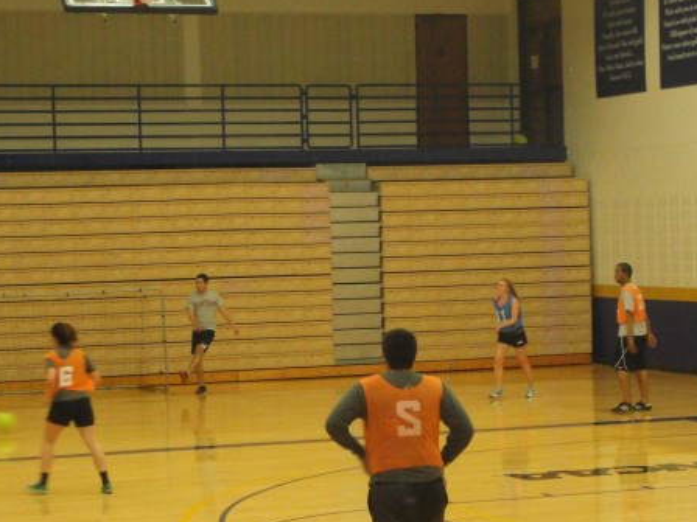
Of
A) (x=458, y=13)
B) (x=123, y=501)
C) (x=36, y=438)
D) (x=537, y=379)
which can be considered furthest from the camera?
(x=458, y=13)

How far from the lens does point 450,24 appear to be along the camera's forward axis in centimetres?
2947

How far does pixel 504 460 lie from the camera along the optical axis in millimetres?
15766

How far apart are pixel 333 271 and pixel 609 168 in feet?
16.5

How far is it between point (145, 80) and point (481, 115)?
6.40 m

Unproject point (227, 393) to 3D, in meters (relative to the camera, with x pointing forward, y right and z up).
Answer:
(23.83, -1.83, -2.02)

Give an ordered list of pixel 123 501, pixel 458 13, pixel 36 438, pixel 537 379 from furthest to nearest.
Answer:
1. pixel 458 13
2. pixel 537 379
3. pixel 36 438
4. pixel 123 501

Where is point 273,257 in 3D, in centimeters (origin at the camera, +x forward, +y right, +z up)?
(2609, -125, 6)

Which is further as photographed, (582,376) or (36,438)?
(582,376)

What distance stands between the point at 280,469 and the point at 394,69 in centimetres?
1487

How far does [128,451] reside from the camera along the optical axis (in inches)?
683

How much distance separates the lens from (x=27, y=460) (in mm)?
16672

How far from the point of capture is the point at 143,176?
2575 centimetres

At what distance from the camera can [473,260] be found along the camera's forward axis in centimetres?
2690

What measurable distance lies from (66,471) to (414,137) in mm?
14952

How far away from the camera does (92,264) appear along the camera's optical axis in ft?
83.0

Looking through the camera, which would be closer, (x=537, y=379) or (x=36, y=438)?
(x=36, y=438)

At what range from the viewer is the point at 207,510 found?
43.7 feet

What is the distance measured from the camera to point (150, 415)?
20969mm

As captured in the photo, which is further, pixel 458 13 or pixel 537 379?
pixel 458 13

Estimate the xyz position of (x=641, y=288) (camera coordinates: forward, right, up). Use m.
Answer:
(25.99, 4.85, -0.45)

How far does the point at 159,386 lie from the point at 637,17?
9726 mm

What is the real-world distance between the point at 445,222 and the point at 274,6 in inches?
207
